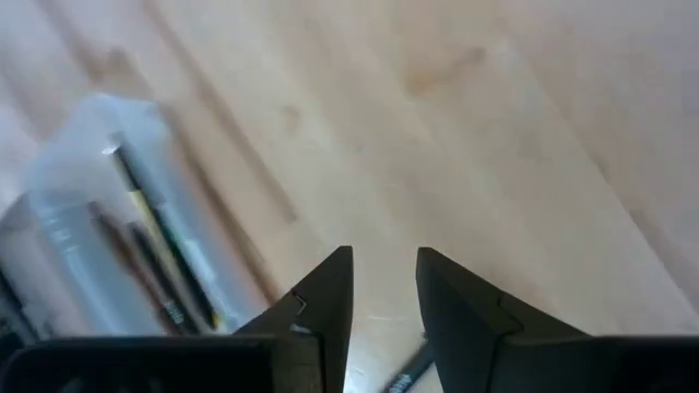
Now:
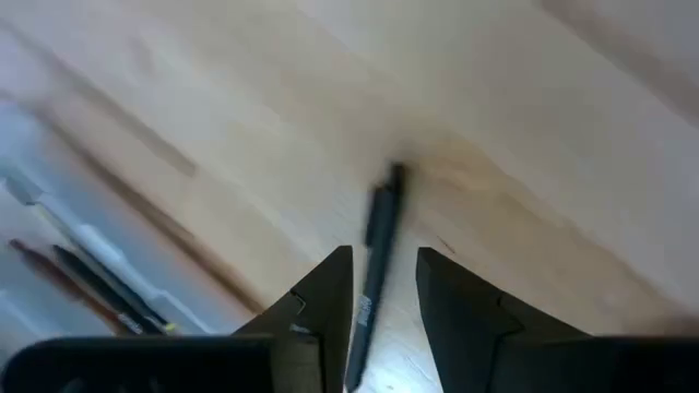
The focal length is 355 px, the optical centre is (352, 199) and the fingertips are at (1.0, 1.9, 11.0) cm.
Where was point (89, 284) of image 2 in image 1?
[145, 264]
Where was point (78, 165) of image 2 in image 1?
[188, 174]
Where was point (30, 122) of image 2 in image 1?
[161, 126]
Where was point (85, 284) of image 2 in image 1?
[142, 263]
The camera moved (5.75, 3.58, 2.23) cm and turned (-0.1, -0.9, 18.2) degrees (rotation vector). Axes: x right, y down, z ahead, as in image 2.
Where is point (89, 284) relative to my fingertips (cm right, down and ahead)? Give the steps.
Same point in image 1: (145, 264)
Lens distortion: small
With the camera's turn undone = (145, 264) rotated by (0.1, 0.9, -18.2) degrees = (183, 323)
Parallax in x = 183 - 89 = 94 px
Pixels from centre = 183 - 352 = -169 px
Depth = (focal length * move right - pixels from centre * move ahead) / parallax = (355 * 5.75 - (-169) * 2.23) / 94 = (2041.25 - (-376.87)) / 94 = 2418.12 / 94 = 25.7 cm
Right of the camera ≈ -19.4 cm
Down from the camera ≈ 6.2 cm
Offset = (right, down, depth) - fingertips = (-19.4, 6.2, 25.7) - (1.0, 1.9, 11.0) = (-20.4, 4.3, 14.7) cm
Between the fingers? no
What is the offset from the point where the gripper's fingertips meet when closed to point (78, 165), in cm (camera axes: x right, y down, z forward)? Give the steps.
Same point in image 1: (188, 174)
Lens distortion: small
With the camera's turn undone = (188, 174) rotated by (0.1, 0.9, -18.2) degrees = (195, 225)
Parallax in x = 195 - 78 = 117 px
Pixels from centre = 195 - 352 = -157 px
Depth = (focal length * move right - pixels from centre * move ahead) / parallax = (355 * 5.75 - (-157) * 2.23) / 117 = (2041.25 - (-350.11)) / 117 = 2391.36 / 117 = 20.4 cm
Right of the camera ≈ -16.0 cm
Down from the camera ≈ -2.0 cm
Offset = (right, down, depth) - fingertips = (-16.0, -2.0, 20.4) - (1.0, 1.9, 11.0) = (-17.0, -3.9, 9.4) cm
Between the fingers? no
